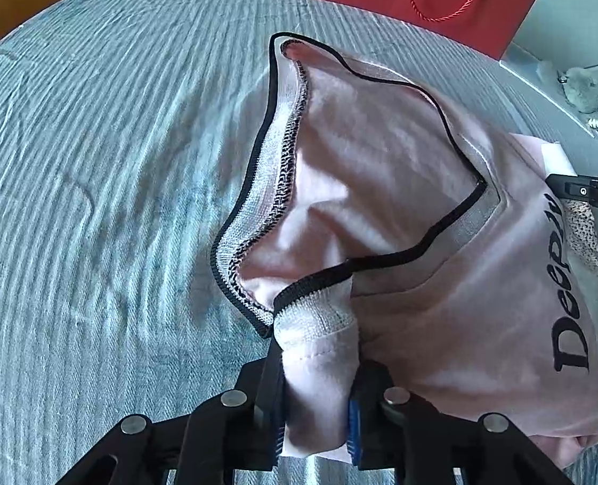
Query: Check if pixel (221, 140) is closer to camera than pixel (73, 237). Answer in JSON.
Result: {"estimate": false}
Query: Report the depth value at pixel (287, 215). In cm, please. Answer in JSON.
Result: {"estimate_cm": 12.8}
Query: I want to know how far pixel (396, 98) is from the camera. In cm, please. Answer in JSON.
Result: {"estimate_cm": 17.8}
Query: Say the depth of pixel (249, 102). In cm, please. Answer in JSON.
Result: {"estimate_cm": 18.4}
